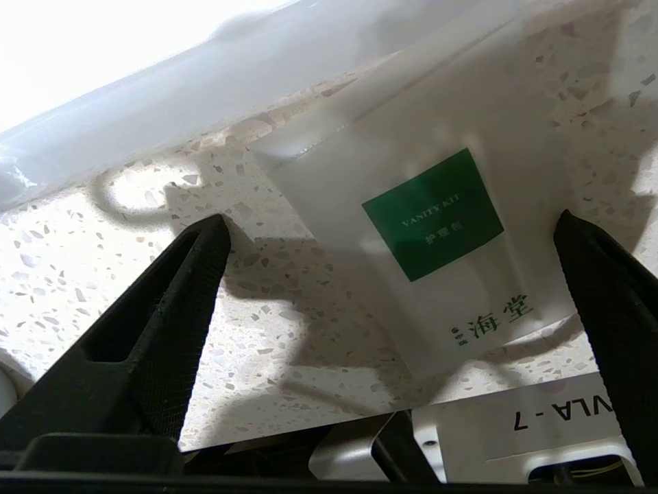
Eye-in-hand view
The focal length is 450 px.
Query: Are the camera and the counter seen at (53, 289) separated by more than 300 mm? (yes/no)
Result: No.
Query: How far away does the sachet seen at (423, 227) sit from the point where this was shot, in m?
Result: Maybe 0.122 m.
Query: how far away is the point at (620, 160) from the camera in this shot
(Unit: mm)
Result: About 107 mm.
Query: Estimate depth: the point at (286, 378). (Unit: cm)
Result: 16.9 cm.
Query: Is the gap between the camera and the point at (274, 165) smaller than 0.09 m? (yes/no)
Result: No.
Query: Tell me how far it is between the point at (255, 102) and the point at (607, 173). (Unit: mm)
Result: Looks like 90 mm.
